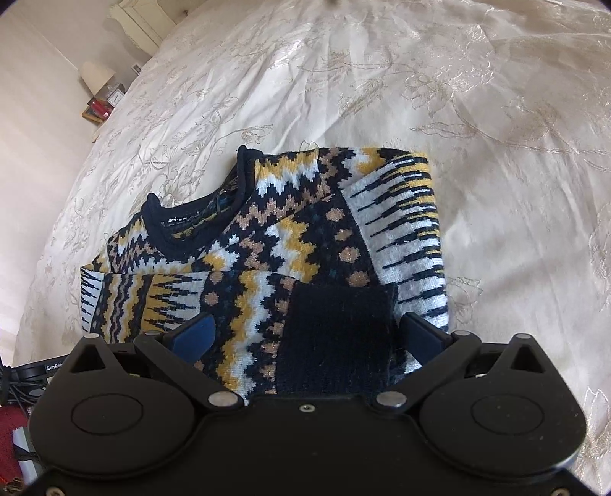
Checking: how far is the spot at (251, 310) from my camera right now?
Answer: 18.0 cm
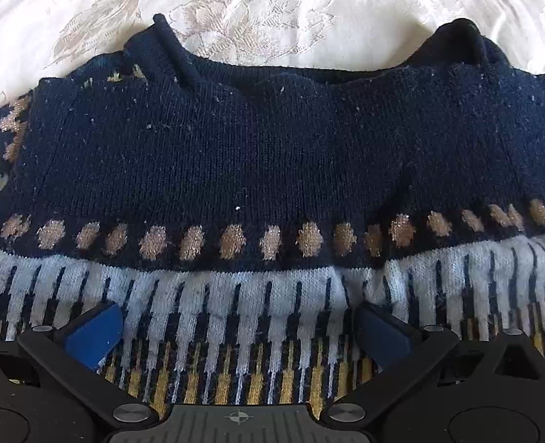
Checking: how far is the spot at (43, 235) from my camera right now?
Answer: 11.2 cm
